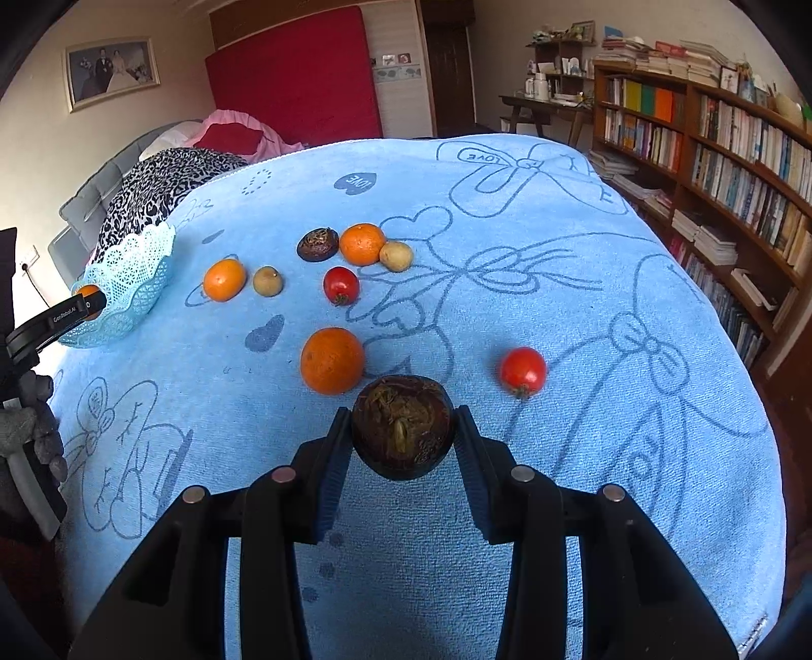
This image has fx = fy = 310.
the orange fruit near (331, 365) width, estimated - 3.6 cm
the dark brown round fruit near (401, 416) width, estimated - 3.5 cm
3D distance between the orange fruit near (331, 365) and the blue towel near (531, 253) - 19.5 cm
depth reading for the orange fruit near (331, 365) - 16.3 cm
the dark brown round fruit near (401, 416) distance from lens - 10.2 cm
